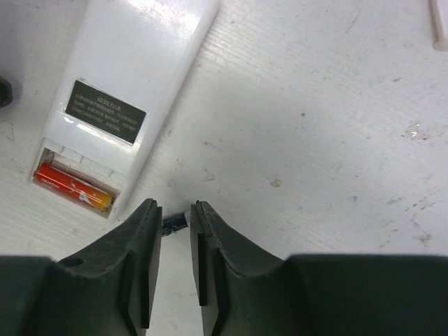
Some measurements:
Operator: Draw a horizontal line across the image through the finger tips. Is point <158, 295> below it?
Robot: Yes.
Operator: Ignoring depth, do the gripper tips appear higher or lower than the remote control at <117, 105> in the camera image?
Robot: Lower.
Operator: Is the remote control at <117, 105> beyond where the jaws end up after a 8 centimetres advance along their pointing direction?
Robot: No.
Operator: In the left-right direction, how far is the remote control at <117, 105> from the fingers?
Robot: Left 2.7 centimetres.
